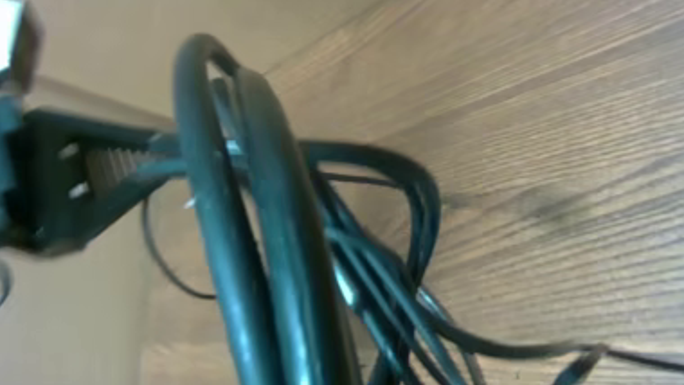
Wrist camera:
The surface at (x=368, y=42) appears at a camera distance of 26 inches.
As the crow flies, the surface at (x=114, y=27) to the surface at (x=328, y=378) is 31 inches.
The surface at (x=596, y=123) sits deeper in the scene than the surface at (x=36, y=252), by 5 inches.
